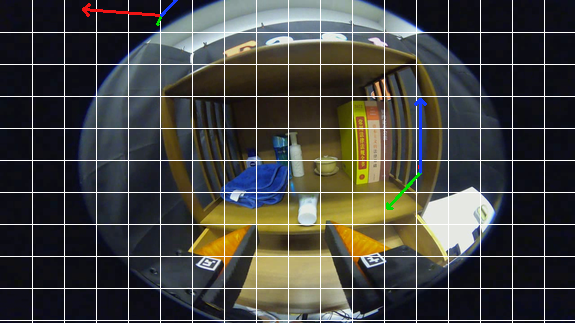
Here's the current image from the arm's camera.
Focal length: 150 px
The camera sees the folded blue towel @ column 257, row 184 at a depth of 14.8 in.
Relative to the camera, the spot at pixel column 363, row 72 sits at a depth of 11.8 in.
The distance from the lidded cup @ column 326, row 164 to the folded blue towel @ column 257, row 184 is 9.4 in.
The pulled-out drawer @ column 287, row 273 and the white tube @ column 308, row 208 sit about 7.3 in from each other.
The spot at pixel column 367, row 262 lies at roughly 2.3 in from the camera.
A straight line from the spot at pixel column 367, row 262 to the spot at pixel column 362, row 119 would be 15.2 in long.
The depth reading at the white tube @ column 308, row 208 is 10.7 in.
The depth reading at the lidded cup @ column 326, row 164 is 18.9 in.
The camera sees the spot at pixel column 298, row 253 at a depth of 11.9 in.
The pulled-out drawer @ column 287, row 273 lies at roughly 9.5 in from the camera.
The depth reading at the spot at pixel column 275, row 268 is 10.2 in.
